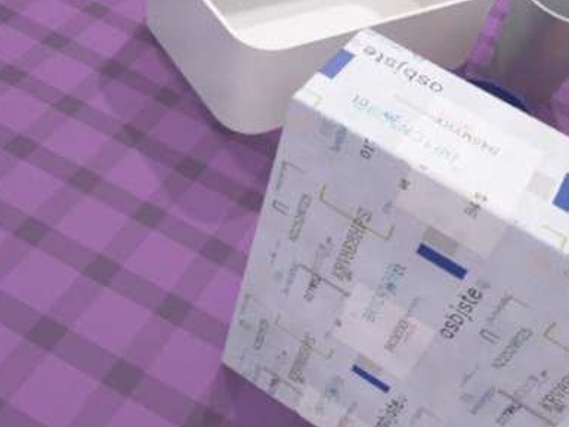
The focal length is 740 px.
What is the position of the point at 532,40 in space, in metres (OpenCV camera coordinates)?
(0.195, -0.136, 0.564)

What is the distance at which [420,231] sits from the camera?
274 millimetres

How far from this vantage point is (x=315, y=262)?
0.32m

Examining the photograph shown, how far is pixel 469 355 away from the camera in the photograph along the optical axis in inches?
11.96

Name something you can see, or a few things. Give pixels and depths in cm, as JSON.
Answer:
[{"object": "cup", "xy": [547, 37], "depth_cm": 55.4}]

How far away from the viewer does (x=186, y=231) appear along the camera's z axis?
1.569 ft

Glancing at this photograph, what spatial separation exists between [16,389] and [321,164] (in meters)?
0.22

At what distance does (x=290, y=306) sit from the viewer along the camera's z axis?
353 millimetres

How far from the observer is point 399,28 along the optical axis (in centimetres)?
54.3

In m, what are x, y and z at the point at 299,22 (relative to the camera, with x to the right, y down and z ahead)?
(0.013, -0.166, 0.633)

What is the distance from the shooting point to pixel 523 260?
0.26m

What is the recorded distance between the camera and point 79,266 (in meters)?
0.45
